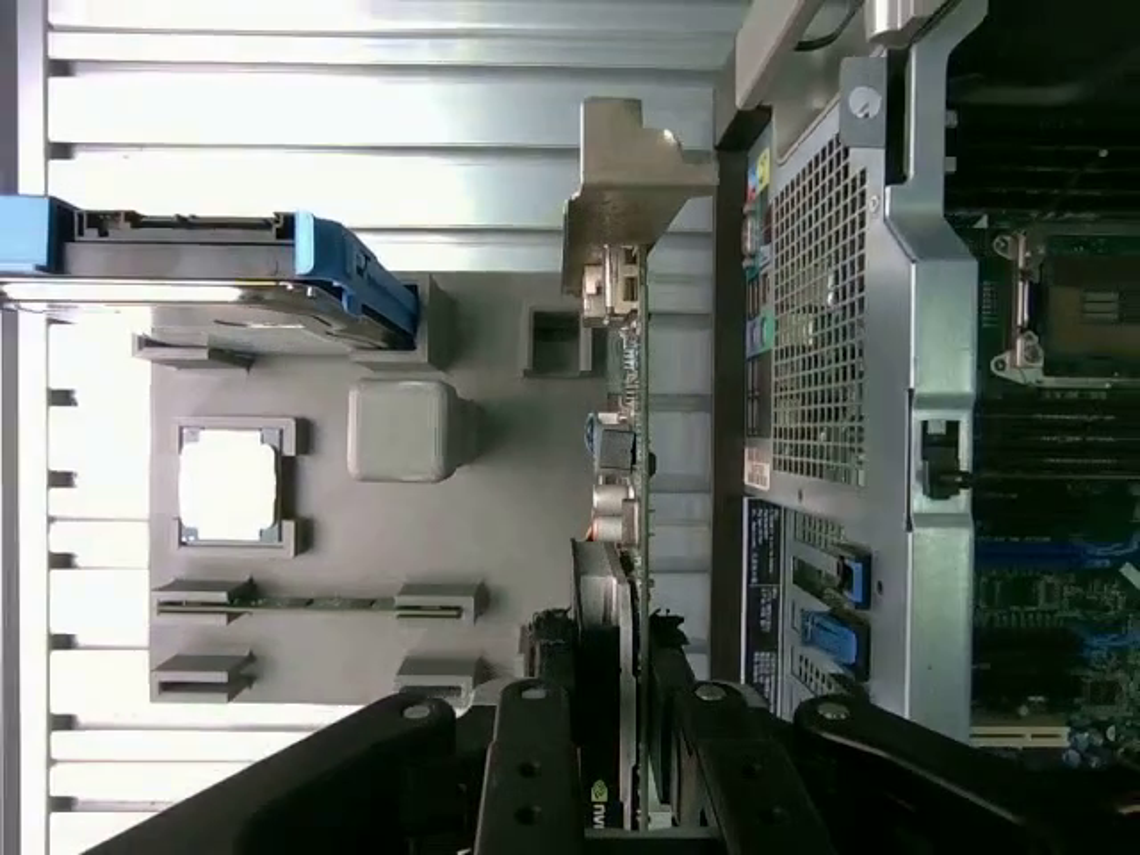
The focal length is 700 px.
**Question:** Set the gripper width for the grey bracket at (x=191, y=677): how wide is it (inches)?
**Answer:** approx. 0.9 in

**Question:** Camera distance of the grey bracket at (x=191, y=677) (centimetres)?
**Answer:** approx. 31.2 cm

